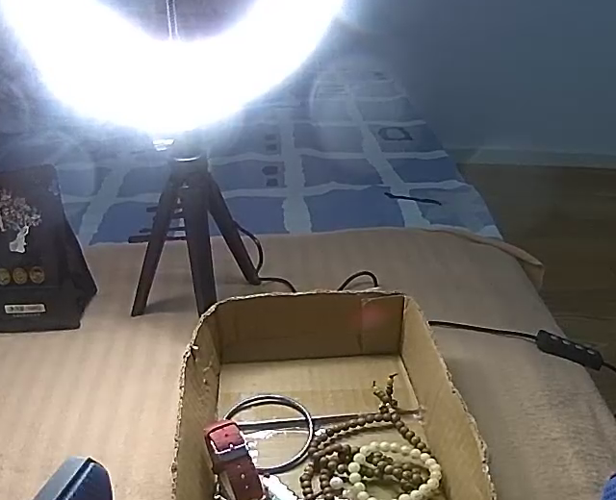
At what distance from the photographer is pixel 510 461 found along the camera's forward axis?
39.4 centimetres

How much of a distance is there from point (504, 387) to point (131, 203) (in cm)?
59.5

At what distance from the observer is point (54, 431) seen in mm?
431

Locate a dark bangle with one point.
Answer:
[270,420]

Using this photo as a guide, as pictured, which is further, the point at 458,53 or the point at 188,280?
the point at 458,53

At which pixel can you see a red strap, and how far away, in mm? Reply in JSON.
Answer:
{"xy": [237, 468], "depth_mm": 337}

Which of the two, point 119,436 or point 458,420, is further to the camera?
point 119,436

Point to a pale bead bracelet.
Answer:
[396,473]

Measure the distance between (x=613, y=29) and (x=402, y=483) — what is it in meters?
1.800

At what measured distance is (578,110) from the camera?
1.783 m

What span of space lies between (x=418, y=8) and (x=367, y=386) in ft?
4.772

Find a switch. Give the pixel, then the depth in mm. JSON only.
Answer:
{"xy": [569, 348], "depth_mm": 512}

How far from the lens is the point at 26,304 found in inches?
21.35

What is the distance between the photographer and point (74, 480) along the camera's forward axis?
0.099 meters

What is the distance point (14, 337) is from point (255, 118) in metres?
0.765

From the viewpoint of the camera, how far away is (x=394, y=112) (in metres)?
1.248

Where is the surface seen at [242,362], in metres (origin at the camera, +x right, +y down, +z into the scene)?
(-0.057, 0.095, 0.497)

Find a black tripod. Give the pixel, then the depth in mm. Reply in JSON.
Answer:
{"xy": [201, 251], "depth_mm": 503}

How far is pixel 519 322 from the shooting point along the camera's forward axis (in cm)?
55.1

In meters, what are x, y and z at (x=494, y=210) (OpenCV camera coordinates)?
(0.505, -0.113, 1.561)

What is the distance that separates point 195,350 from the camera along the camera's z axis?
42.6cm

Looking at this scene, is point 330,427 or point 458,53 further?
point 458,53
